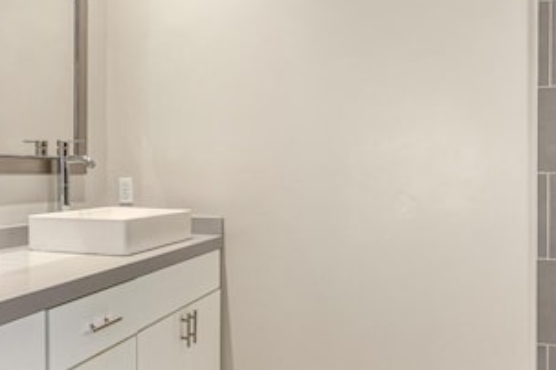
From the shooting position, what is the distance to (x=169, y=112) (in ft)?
7.91

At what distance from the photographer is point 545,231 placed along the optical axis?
2073mm

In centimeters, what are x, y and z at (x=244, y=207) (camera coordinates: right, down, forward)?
(-13, 8, 235)

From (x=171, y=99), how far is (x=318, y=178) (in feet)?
2.14

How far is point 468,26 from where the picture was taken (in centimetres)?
210

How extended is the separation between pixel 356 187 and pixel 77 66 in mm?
1124

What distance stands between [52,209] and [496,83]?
5.15ft

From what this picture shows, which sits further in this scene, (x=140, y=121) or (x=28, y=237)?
(x=140, y=121)

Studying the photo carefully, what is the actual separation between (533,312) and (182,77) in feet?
4.87

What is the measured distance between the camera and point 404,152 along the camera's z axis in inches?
85.7

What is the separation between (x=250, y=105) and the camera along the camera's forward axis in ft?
7.61

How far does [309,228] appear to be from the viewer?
7.49 feet

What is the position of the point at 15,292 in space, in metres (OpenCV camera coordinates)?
(-0.53, 0.22, 1.23)

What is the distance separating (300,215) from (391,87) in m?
0.56

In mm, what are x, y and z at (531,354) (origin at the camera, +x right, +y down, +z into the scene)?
(823, 553, 2115)

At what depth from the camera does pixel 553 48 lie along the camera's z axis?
2.04 metres

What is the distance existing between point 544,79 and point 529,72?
0.05 m

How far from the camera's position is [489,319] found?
7.00ft

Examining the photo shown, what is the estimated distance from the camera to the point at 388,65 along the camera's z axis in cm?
218
